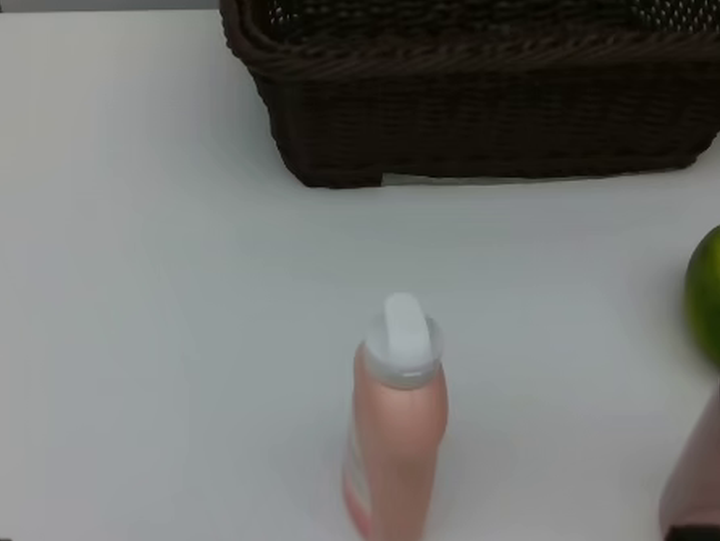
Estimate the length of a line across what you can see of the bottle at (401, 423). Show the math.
Real span ≈ 3.5 cm
Endpoints: (352, 419), (445, 427)
Span in the image = √((445 - 352)² + (427 - 419)²) = 93 px
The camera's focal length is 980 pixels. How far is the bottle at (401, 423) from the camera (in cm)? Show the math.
Distance from the camera = focal length × real span / span in the image = 980 × 3.5 / 93 = 36.9 cm
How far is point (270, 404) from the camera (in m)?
0.447
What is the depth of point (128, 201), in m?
0.528
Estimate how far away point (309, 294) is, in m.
0.490
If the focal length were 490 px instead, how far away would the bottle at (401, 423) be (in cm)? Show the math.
Distance from the camera = focal length × real span / span in the image = 490 × 3.5 / 93 = 18.4 cm
